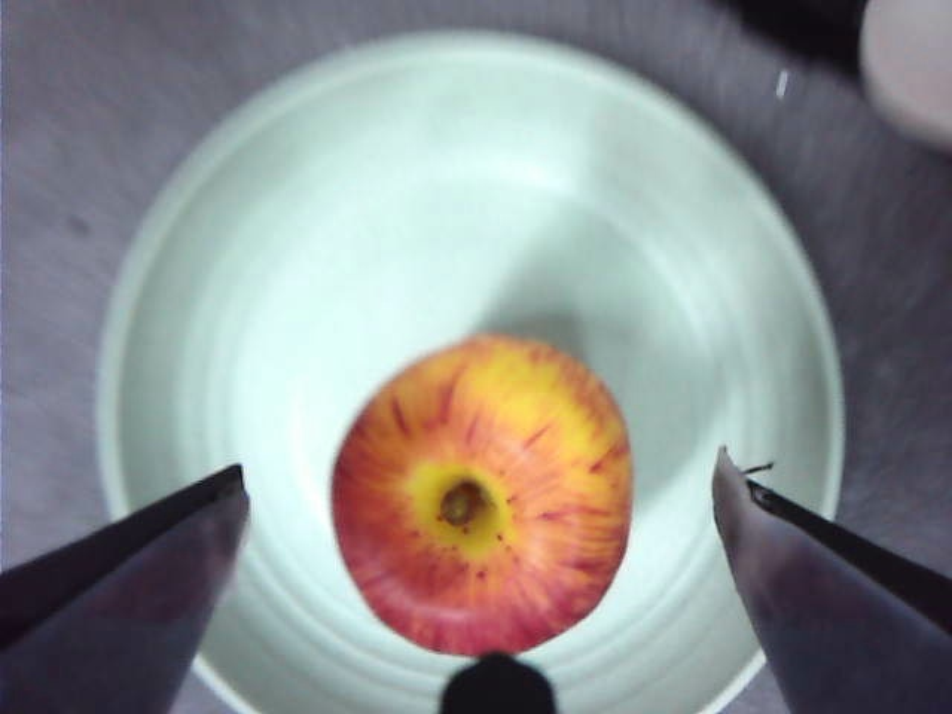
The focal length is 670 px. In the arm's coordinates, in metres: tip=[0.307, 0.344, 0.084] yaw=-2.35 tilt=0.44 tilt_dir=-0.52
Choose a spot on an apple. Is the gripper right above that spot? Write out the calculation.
Apple: pixel (484, 476)
Spot straight below the gripper: (487, 484)
Gap right in the picture ~ 0.001 m
Gap up in the picture ~ 0.002 m
Picture right, in the arm's axes = (cos(yaw), sin(yaw)) = (cos(-2.35), sin(-2.35)) = (-0.703, -0.711)
Picture up, in the arm's axes = (-sin(yaw), cos(yaw)) = (0.711, -0.703)
Move = gap right * picture right + gap up * picture up = 0.001 * (-0.703, -0.711) + 0.002 * (0.711, -0.703) = (0.001, -0.002) m
Goal = tip + move = (0.307, 0.344) + (0.001, -0.002) = (0.308, 0.342) m
Length of the move = sqrt(0.001**2 + (-0.002)**2) = 0.002 m
Lined up (within 0.02 m)? 0.002 < 0.02, so yes
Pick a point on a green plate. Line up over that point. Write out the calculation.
Green plate: pixel (424, 192)
Spot straight below the gripper: (487, 484)
Gap right in the picture ~ -0.026 m
Gap up in the picture ~ 0.078 m
Picture right, in the arm's axes = (cos(yaw), sin(yaw)) = (cos(-2.35), sin(-2.35)) = (-0.703, -0.711)
Picture up, in the arm's axes = (-sin(yaw), cos(yaw)) = (0.711, -0.703)
Move = gap right * picture right + gap up * picture up = -0.026 * (-0.703, -0.711) + 0.078 * (0.711, -0.703) = (0.074, -0.036) m
Goal = tip + move = (0.307, 0.344) + (0.074, -0.036) = (0.381, 0.308) m
Length of the move = sqrt(0.074**2 + (-0.036)**2) = 0.082 m
Lined up already (within 0.02 m)? 0.082 >= 0.02, so no
